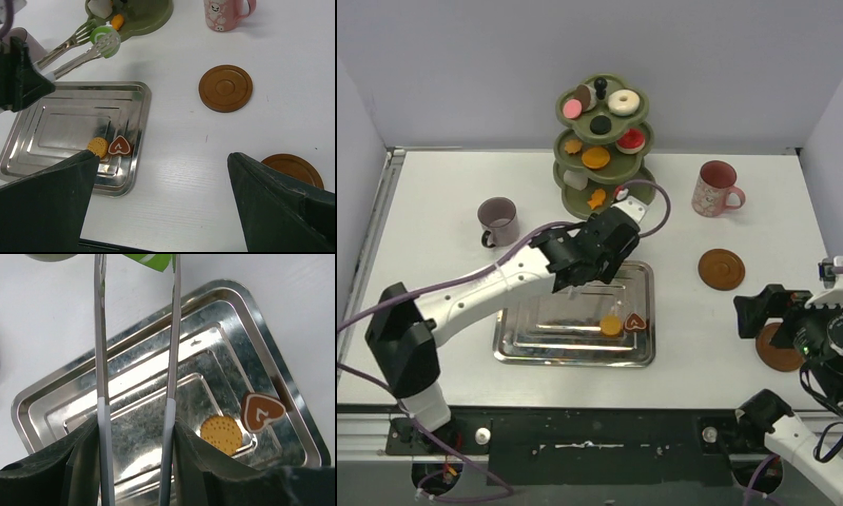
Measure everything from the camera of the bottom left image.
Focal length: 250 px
Jaw opening for the brown heart cookie @ (x=262, y=412) (millimetres)?
Answer:
Roughly 47 millimetres.
Measure the straight-line distance from the round orange biscuit @ (x=221, y=434) to the brown heart cookie @ (x=262, y=412). In millimetres, please.
Answer:
Approximately 51 millimetres.
